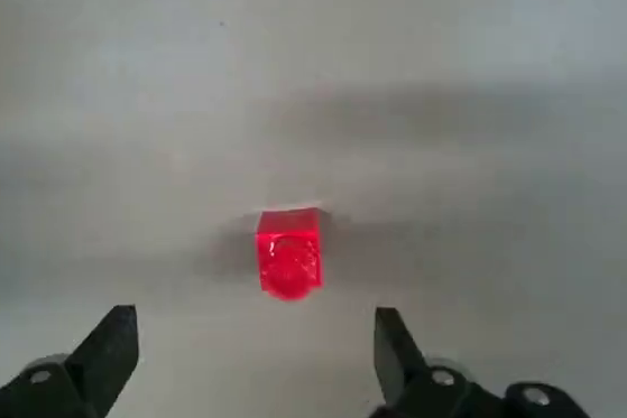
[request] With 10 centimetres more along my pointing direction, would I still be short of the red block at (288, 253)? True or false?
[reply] false
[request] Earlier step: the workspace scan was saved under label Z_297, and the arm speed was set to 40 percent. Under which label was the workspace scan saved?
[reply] The workspace scan was saved under label Z_297.
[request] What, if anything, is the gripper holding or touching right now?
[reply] The gripper isn't holding or touching anything; its fingers are open and empty.
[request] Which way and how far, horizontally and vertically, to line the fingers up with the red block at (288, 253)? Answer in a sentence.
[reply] Go 1 centimetre to the right and 1 centimetre up.
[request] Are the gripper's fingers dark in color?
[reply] Yes, they are black.
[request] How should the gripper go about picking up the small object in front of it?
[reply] Center the open fingers around it, then close them gently on opposite sides before lifting.
